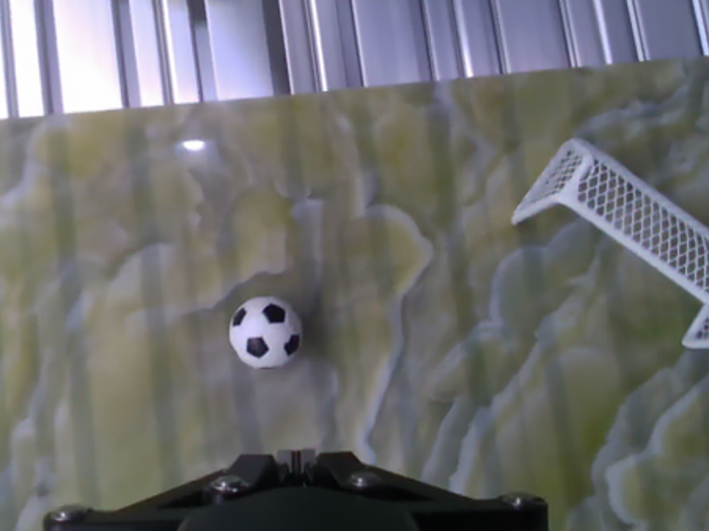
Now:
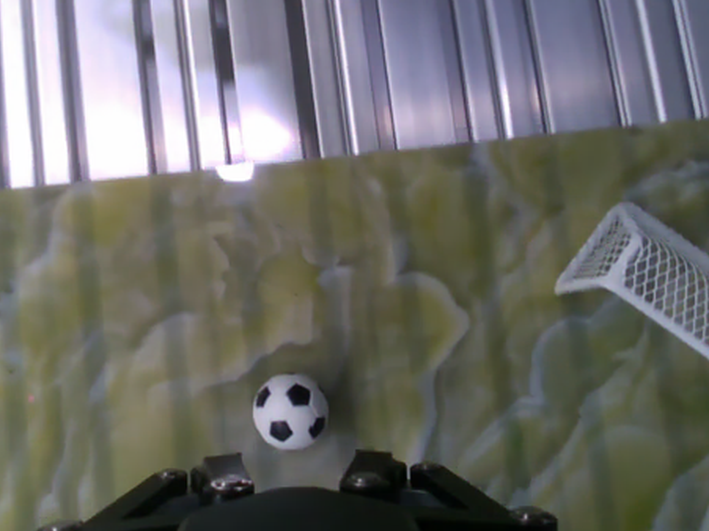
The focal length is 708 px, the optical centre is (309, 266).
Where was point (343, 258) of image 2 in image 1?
[313, 191]
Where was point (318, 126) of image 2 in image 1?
[288, 64]
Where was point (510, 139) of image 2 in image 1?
[469, 78]
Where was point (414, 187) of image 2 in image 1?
[381, 124]
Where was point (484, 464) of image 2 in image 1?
[449, 384]
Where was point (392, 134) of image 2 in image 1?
[359, 72]
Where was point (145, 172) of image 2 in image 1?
[119, 105]
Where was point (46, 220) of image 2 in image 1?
[21, 152]
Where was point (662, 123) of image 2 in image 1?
[609, 64]
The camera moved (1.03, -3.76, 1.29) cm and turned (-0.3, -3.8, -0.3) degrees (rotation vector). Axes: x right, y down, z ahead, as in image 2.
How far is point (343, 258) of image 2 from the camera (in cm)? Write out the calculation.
In image 1: (313, 191)
Lens distortion: small
With the camera's turn undone = (313, 191) rotated by (0.3, 3.8, 0.3) degrees = (360, 187)
Parallax in y = 187 - 258 = -71 px
Pixels from centre = 187 - 266 = -79 px
Depth = (focal length * move down - pixels from centre * move ahead) / parallax = (708 * (-3.76) - (-79) * 1.29) / (-71) = (-2662.08 - (-101.91)) / (-71) = -2560.17 / (-71) = 36.1 cm
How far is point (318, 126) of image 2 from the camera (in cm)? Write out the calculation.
In image 1: (288, 64)
Lens distortion: small
With the camera's turn undone = (288, 64) rotated by (0.3, 3.8, 0.3) degrees = (336, 60)
Parallax in y = 60 - 126 = -66 px
Pixels from centre = 60 - 266 = -206 px
Depth = (focal length * move down - pixels from centre * move ahead) / parallax = (708 * (-3.76) - (-206) * 1.29) / (-66) = (-2662.08 - (-265.74)) / (-66) = -2396.34 / (-66) = 36.3 cm
